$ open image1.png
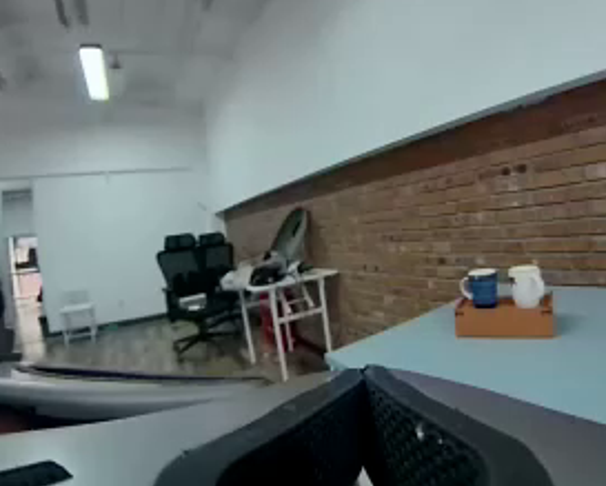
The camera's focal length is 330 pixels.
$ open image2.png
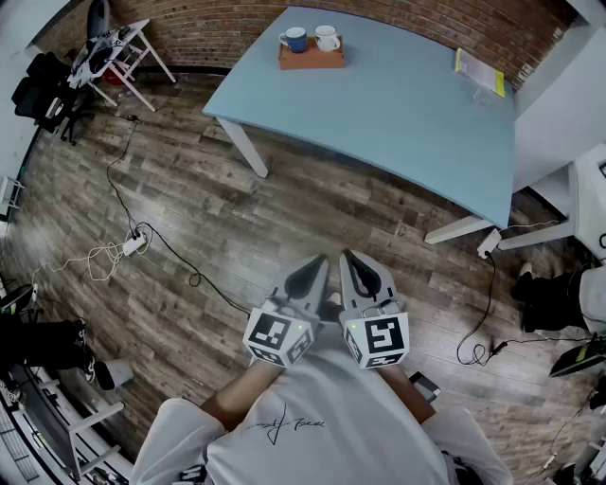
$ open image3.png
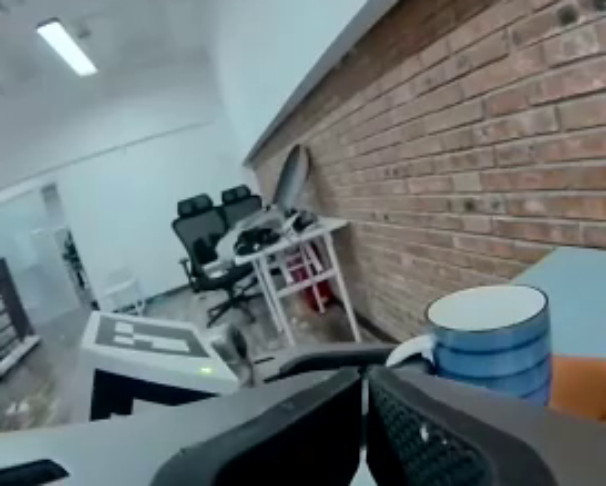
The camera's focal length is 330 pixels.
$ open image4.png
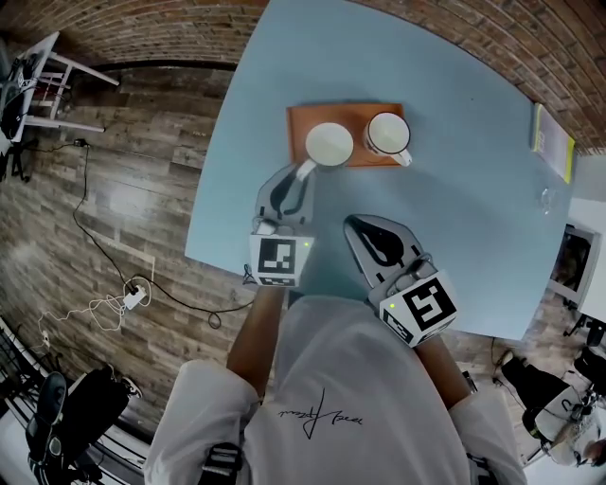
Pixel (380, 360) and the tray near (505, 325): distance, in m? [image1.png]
0.31

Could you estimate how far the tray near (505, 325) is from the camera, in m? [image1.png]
0.71

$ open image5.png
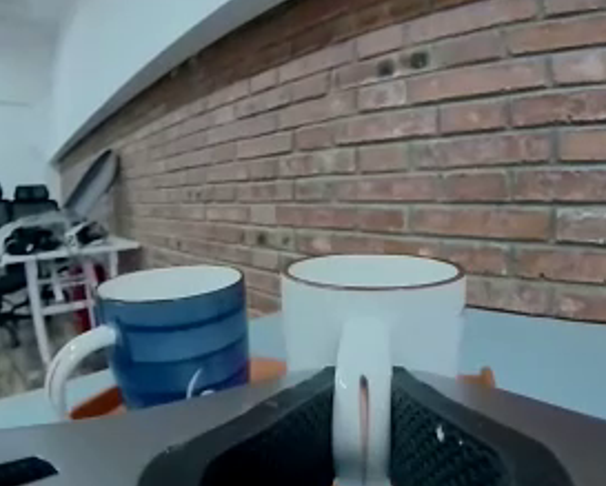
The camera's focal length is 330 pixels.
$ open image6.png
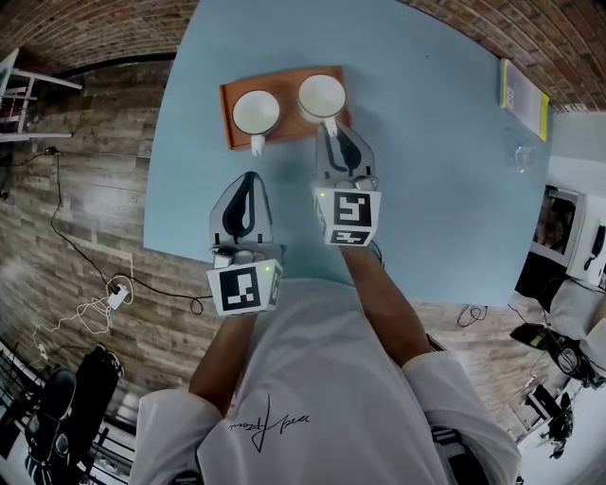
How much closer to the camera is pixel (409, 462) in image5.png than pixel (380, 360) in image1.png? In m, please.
0.68

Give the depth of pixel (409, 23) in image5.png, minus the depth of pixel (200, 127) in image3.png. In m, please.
-3.66

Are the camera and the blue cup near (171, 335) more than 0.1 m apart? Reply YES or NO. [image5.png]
YES

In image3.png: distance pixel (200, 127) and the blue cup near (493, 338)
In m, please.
4.54

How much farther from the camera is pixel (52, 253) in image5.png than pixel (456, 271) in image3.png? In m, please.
0.31

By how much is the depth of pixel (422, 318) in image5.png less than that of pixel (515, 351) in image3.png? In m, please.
0.04

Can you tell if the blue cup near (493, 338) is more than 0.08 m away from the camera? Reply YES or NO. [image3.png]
YES

